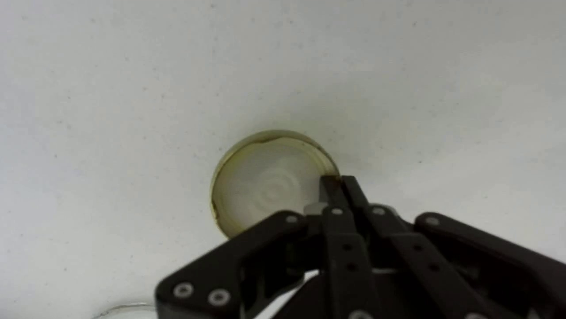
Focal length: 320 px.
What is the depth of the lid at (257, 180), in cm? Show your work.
Physical size ≈ 6.3 cm
Edges: (210, 196), (330, 156)
Size in pixels = √((330 − 210)² + (196 − 156)²) = 126 px
Distance = focal length × physical size ÷ size in pixels = 320 × 6.3 ÷ 126 = 16.0 cm
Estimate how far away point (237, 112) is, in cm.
16.6
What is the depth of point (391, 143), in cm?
18.6
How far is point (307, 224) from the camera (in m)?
0.12
